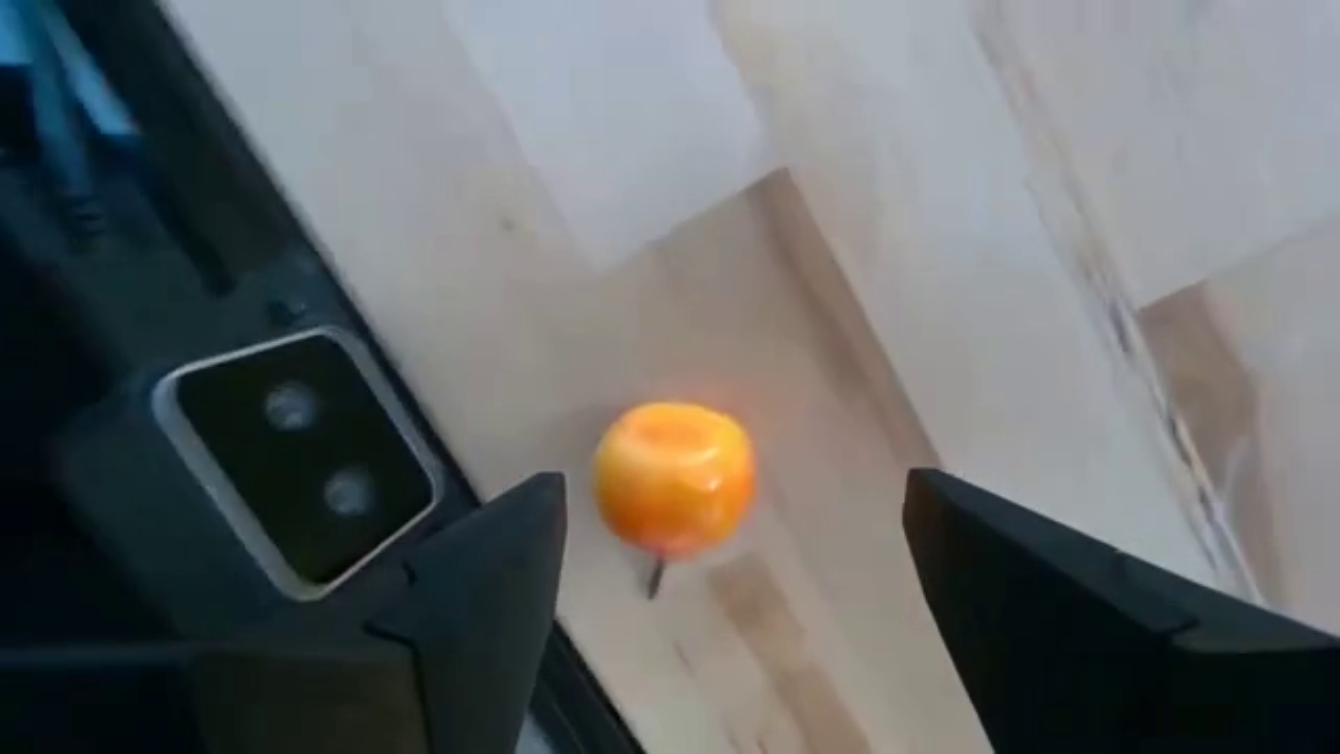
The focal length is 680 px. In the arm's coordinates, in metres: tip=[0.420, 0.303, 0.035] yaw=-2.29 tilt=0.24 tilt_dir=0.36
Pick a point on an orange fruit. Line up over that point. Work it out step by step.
Orange fruit: pixel (675, 476)
Where the gripper would land: (761, 455)
Gap right in the picture: about -0.013 m
Gap up in the picture: about -0.001 m
Picture right, in the arm's axes = (cos(yaw), sin(yaw)) = (cos(-2.29), sin(-2.29)) = (-0.659, -0.752)
Picture up, in the arm's axes = (-sin(yaw), cos(yaw)) = (0.752, -0.659)
Move = gap right * picture right + gap up * picture up = -0.013 * (-0.659, -0.752) + (-0.001) * (0.752, -0.659) = (0.008, 0.010) m
Target = tip + move = (0.420, 0.303) + (0.008, 0.010) = (0.428, 0.313) m
Length of the move = sqrt(0.008^2 + 0.010^2) = 0.013 m
Lined up before moving (within 0.02 m)? 0.013 < 0.02, so yes
